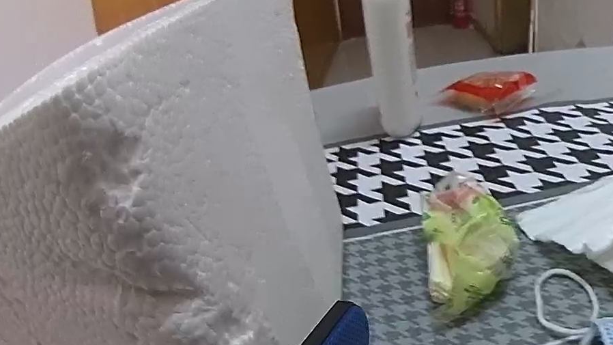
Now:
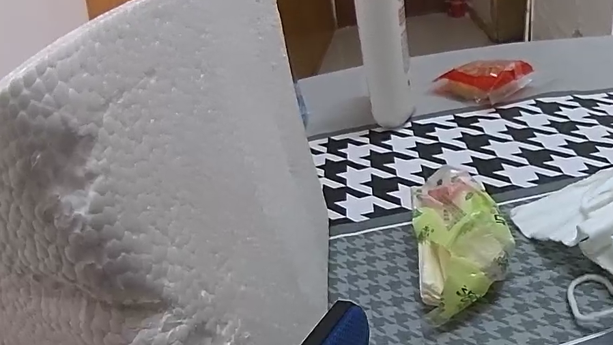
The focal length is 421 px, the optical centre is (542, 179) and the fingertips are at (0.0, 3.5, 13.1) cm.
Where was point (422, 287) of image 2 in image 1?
[431, 285]
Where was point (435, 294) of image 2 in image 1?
[444, 292]
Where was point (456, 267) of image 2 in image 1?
[463, 265]
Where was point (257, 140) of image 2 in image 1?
[279, 147]
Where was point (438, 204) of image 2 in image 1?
[446, 208]
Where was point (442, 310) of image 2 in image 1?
[450, 306]
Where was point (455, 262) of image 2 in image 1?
[463, 261]
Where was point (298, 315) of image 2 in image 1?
[314, 310]
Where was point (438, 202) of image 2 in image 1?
[446, 206]
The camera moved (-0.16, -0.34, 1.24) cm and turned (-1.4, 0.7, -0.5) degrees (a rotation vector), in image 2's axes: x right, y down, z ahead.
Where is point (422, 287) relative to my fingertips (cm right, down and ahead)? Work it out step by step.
Same point in image 1: (431, 285)
Lens distortion: small
With the camera's turn undone = (431, 285) rotated by (1.4, -0.7, 0.5) degrees = (425, 273)
Shift in y = 273 - 287 = -14 px
Pixels from centre = 273 - 179 = 94 px
Depth = (focal length * move down - pixels from centre * move ahead) / shift = (421 * (-0.34) - 94 * 1.24) / (-14) = (-143.14 - 116.56) / (-14) = -259.7 / (-14) = 18.6 cm
Right of the camera ~ -5.6 cm
Down from the camera ~ 5.0 cm
Offset = (right, down, depth) - fingertips = (-5.6, 5.0, 18.6) - (0.0, 3.5, 13.1) = (-5.6, 1.5, 5.5) cm
If I closed now, would that point be between the fingertips? no
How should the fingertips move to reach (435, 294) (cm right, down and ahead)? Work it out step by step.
Same point in image 1: (444, 292)
Lens distortion: small
With the camera's turn undone = (444, 292) rotated by (1.4, -0.7, 0.5) degrees = (438, 280)
Shift in y = 280 - 294 = -14 px
Pixels from centre = 280 - 179 = 101 px
Depth = (focal length * move down - pixels from centre * move ahead) / shift = (421 * (-0.34) - 101 * 1.24) / (-14) = (-143.14 - 125.24) / (-14) = -268.38 / (-14) = 19.2 cm
Right of the camera ~ -5.1 cm
Down from the camera ~ 5.5 cm
Offset = (right, down, depth) - fingertips = (-5.1, 5.5, 19.2) - (0.0, 3.5, 13.1) = (-5.1, 2.0, 6.1) cm
If I closed now, would that point be between the fingertips? no
